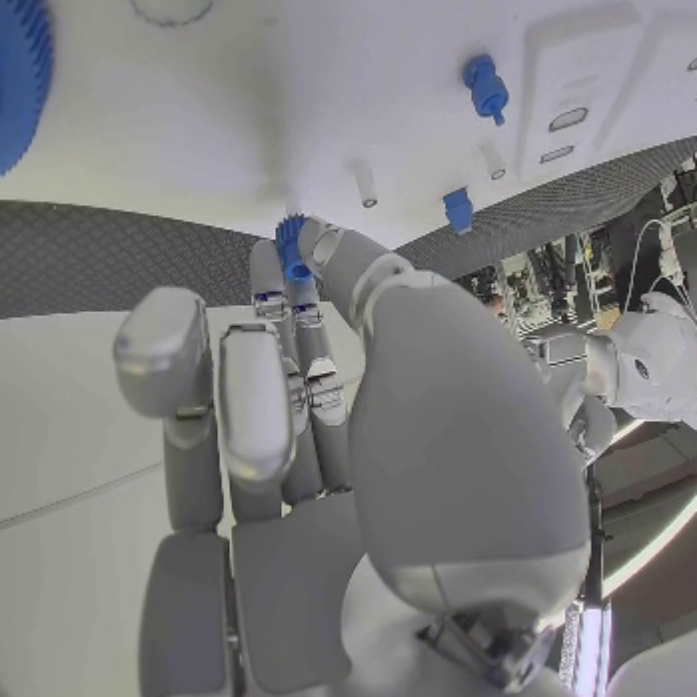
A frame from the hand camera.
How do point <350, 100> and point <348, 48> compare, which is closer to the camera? point <348, 48>
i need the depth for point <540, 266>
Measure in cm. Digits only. 58.1
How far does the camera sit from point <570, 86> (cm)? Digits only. 7.0
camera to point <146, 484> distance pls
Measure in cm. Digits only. 81.5
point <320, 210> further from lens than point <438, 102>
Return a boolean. true
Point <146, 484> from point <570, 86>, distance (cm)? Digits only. 124.0
